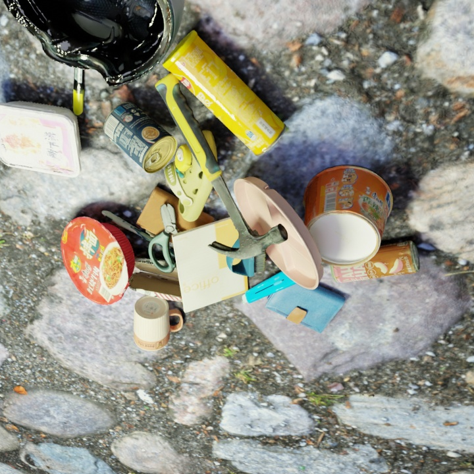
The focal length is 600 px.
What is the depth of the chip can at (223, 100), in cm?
95.4
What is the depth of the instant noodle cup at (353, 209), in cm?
101.7
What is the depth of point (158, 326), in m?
1.339
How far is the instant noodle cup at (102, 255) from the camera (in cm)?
126.0
